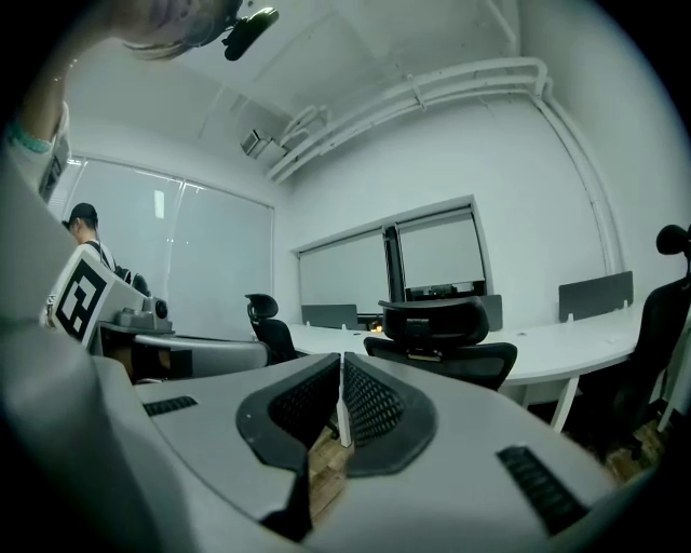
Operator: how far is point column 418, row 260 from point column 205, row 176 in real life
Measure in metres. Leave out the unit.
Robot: 2.4
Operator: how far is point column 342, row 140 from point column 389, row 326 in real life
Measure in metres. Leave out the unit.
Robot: 1.9
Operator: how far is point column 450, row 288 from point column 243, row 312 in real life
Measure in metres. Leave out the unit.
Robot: 2.0
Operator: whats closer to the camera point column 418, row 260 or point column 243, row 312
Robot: point column 418, row 260
